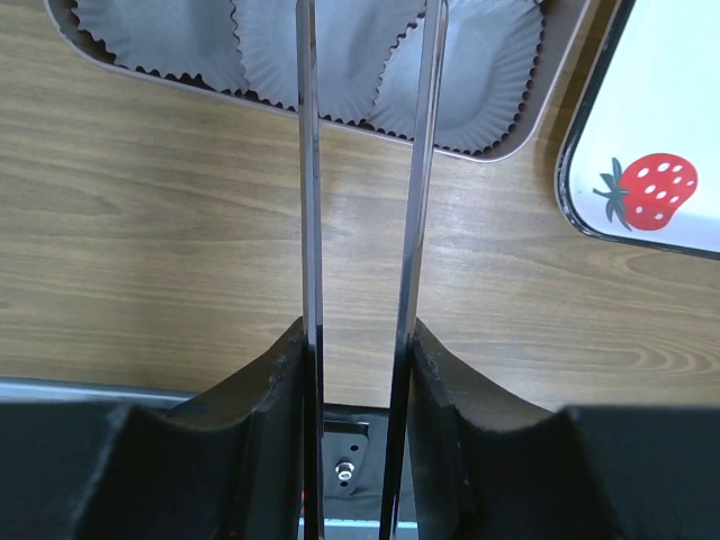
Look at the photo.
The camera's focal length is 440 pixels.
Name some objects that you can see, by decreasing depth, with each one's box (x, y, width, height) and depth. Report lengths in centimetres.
white tray: [556, 0, 164, 256]; 24.9 cm
gray cupcake liner: [369, 0, 174, 152]; 21.1 cm
gray cupcake liner: [233, 0, 191, 123]; 18.4 cm
gray cupcake liner: [73, 0, 175, 91]; 17.8 cm
gray baking pan: [44, 0, 548, 162]; 17.3 cm

